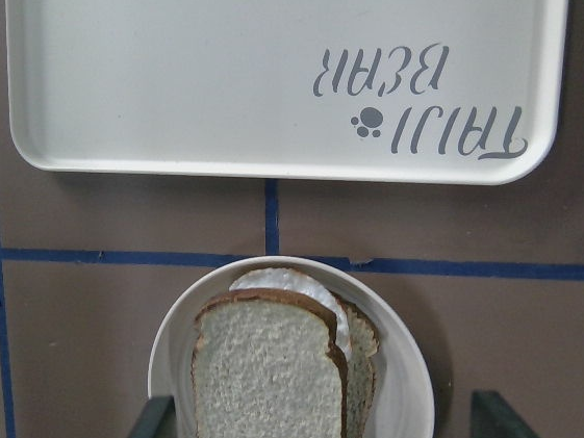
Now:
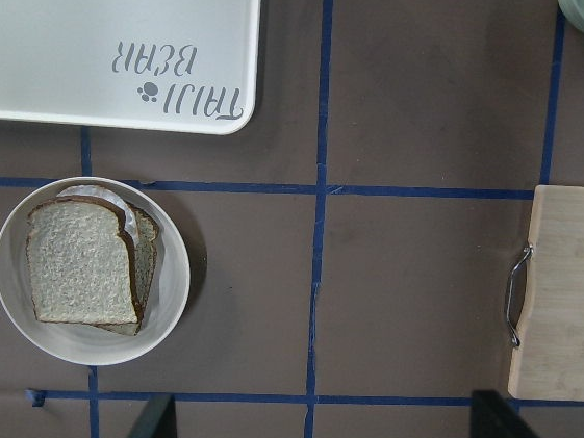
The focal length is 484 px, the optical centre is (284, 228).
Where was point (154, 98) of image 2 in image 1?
[377, 131]
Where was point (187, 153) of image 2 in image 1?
[428, 216]
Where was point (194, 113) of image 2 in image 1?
[441, 152]
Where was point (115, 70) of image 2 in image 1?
[317, 93]
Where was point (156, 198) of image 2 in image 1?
[375, 285]
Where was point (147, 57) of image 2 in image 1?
[367, 69]
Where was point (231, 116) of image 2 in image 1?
[506, 152]
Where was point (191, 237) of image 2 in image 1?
[429, 349]
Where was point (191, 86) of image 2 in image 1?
[437, 109]
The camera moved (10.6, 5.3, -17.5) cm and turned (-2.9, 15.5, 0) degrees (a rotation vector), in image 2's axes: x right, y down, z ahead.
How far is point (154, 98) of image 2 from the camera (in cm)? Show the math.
Match in image 1: (377, 131)
Lens distortion: small
With the camera's turn undone = (377, 131) rotated by (2.9, -15.5, 0) degrees = (245, 107)
Disparity in x = 245 - 154 = 91 px
Pixels from centre = 245 - 284 = -39 px
Depth = (focal length × move right - pixels from centre × move ahead) / disparity = (484 × 10.6 - (-39) × (-17.5)) / 91 = (5130.4 - 682.5) / 91 = 4447.9 / 91 = 48.9 cm
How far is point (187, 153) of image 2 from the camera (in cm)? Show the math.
Match in image 1: (428, 216)
Lens distortion: small
With the camera's turn undone = (428, 216) rotated by (2.9, -15.5, 0) degrees = (293, 192)
Disparity in x = 293 - 187 = 106 px
Pixels from centre = 293 - 284 = 9 px
Depth = (focal length × move right - pixels from centre × move ahead) / disparity = (484 × 10.6 - 9 × (-17.5)) / 106 = (5130.4 - (-157.5)) / 106 = 5287.9 / 106 = 49.9 cm
